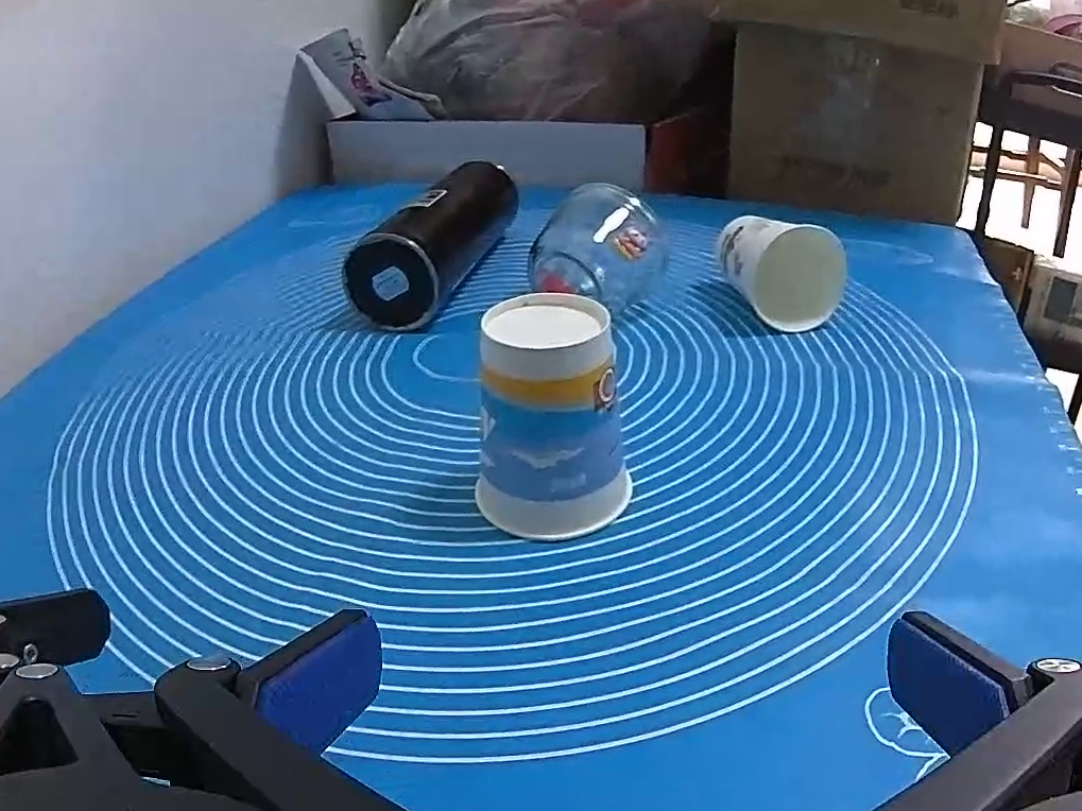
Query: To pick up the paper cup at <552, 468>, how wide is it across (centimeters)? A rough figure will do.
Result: about 5 cm
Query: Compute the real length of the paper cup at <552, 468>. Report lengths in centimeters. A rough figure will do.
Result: about 10 cm
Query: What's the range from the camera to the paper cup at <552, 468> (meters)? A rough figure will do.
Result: about 0.31 m
